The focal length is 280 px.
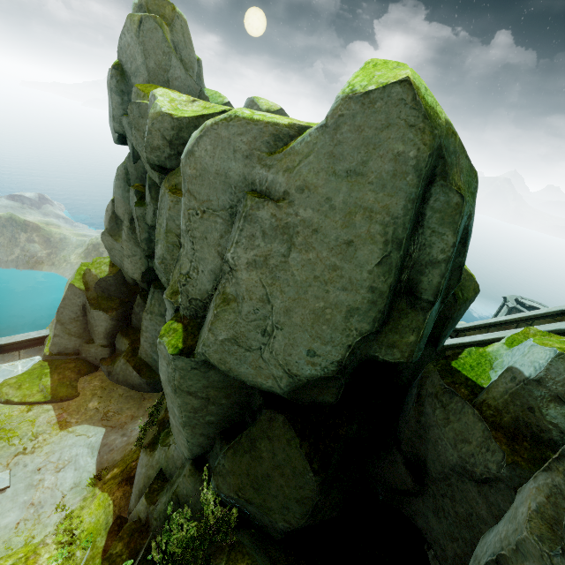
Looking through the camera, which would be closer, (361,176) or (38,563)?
(361,176)

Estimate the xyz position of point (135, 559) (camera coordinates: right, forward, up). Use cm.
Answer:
(-428, 822, -805)

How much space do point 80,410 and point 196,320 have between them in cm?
1546

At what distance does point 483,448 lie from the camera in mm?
4793

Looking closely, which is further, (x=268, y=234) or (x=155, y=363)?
(x=155, y=363)

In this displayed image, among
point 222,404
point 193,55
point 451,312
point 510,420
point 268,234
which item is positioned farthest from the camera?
point 193,55

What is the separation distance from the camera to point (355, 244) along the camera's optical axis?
13.2 feet

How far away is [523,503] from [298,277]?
3913mm

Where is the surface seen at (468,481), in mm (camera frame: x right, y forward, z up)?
(3284, 4992, -3518)

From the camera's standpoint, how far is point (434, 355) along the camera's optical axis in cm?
801

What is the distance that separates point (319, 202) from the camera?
4.05 metres

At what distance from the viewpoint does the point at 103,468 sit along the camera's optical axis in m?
13.7

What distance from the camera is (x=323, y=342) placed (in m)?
4.54

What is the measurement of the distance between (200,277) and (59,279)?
51.7 metres

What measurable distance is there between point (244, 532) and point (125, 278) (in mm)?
17406

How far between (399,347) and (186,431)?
5.25m

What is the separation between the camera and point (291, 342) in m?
4.68

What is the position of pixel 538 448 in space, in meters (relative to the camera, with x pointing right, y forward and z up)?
(4.11, 4.55, -2.68)

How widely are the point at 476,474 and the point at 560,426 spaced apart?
1502mm

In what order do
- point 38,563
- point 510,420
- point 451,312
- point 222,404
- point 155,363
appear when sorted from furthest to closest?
point 155,363 > point 38,563 > point 451,312 > point 222,404 > point 510,420

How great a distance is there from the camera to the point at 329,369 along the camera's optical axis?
466 centimetres

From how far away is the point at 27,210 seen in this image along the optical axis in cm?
5647

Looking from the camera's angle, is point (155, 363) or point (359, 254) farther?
point (155, 363)
